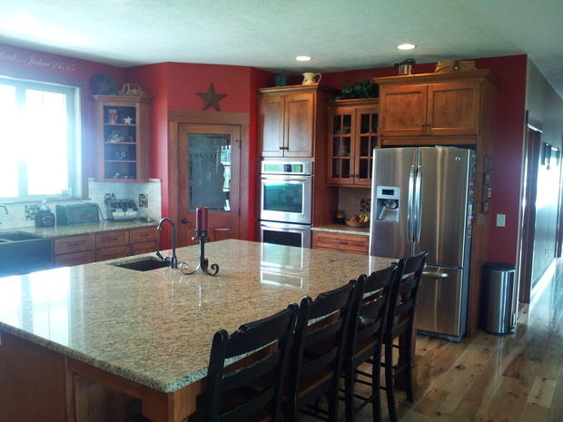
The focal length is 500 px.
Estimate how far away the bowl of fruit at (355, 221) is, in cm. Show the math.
Endpoints: (345, 223), (369, 218)
Real size ~ 26.1 cm
Size in pixels = sqrt((369 - 345)**2 + (223 - 218)**2) = 25 px
Depth = focal length * real size / size in pixels = 500 * 26.1 / 25 = 522.0 cm
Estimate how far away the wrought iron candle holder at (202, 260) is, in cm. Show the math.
Endpoints: (205, 231), (205, 274)
Real size ~ 25.0 cm
Size in pixels = 274 - 231 = 43 px
Depth = focal length * real size / size in pixels = 500 * 25.0 / 43 = 290.7 cm
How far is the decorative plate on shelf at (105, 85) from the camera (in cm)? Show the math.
Endpoints: (90, 84), (116, 84)
Real size ~ 28.9 cm
Size in pixels = 116 - 90 = 26 px
Depth = focal length * real size / size in pixels = 500 * 28.9 / 26 = 555.8 cm
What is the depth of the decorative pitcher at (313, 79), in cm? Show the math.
Endpoints: (302, 78), (322, 78)
Real size ~ 20.6 cm
Size in pixels = 322 - 302 = 20 px
Depth = focal length * real size / size in pixels = 500 * 20.6 / 20 = 515.0 cm
